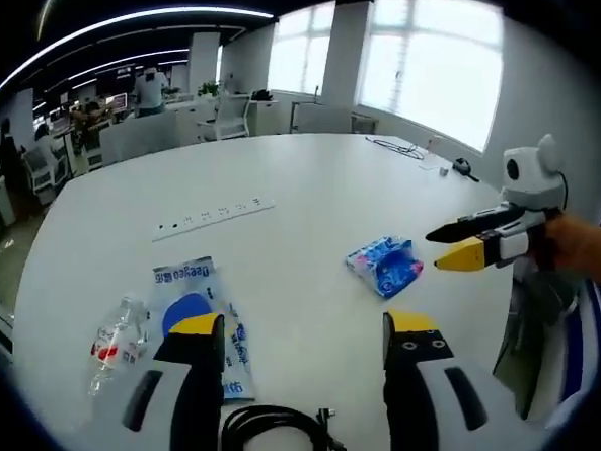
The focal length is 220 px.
Which is nearer to the camera, would you say: the spot at pixel (279,283) or the spot at pixel (235,88)? Answer in a sentence.
The spot at pixel (279,283) is closer to the camera.
Based on this photo, what's the distance between the spot at pixel (279,283) and the spot at pixel (197,188), in mm? Tell me briefly.
roughly 369 mm
How far is the spot at pixel (346,182) from me, looking through this camera, in mm? Tell me briefly.
Approximately 647 mm.
